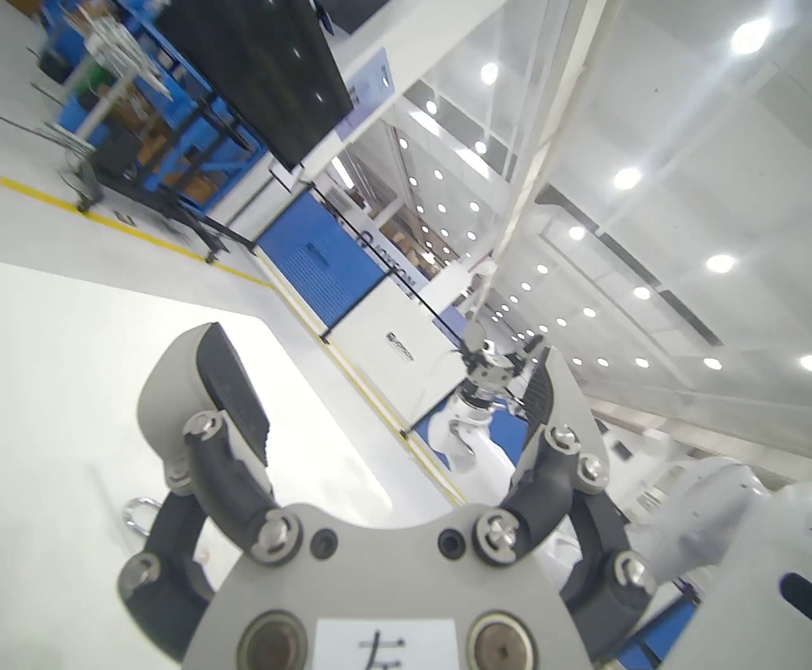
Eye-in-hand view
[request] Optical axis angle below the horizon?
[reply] 4 degrees
